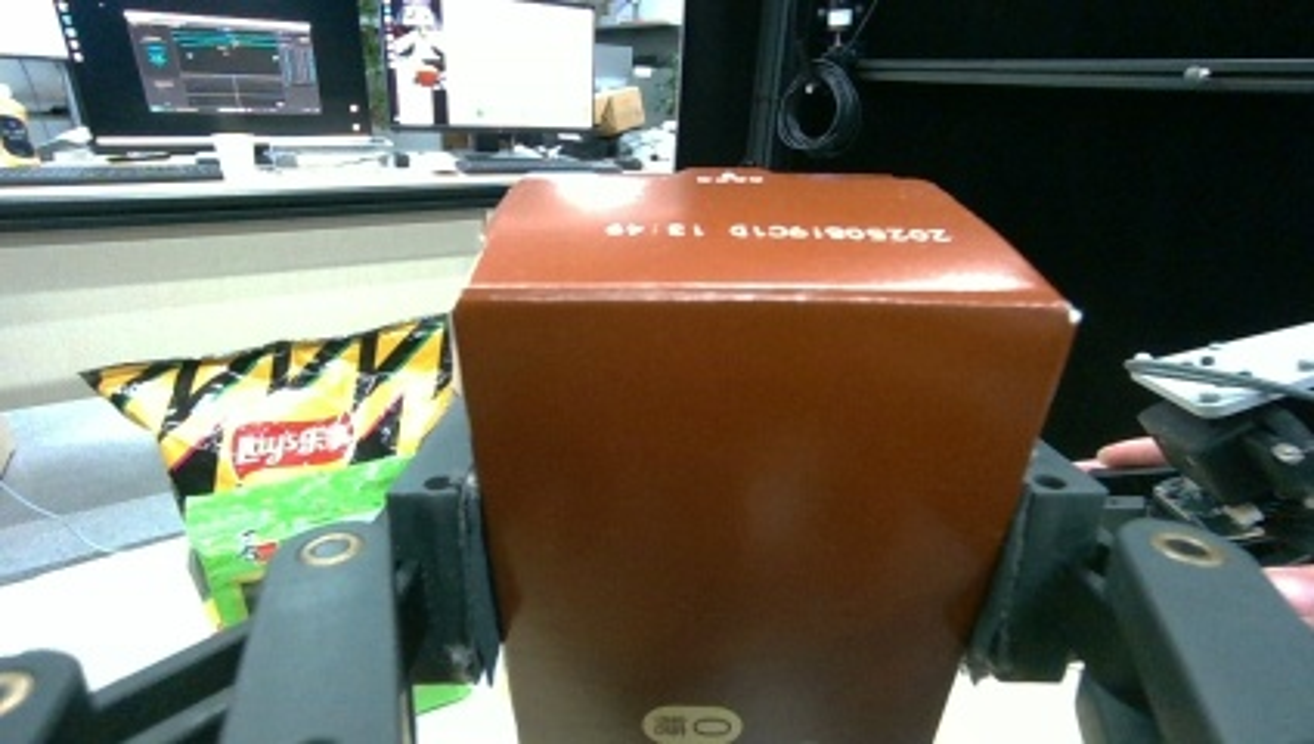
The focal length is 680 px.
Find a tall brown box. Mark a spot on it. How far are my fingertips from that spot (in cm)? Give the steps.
Where the fingertips would meet: at (713, 417), depth ≈ 11.4 cm
Tall brown box: at (763, 345), depth ≈ 6.2 cm
Ahead = object depth - fingertip depth = 6.2 - 11.4 = -5.2 cm
Right of the fingertips ≈ 0.0 cm
Down from the fingertips ≈ -1.0 cm
Total distance = √(ahead² + right² + down²) = √((-5.2)² + 0.0² + (-1.0)²) = 5.3 cm
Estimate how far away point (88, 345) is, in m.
1.33
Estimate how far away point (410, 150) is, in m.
1.85
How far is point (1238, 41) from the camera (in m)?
0.87
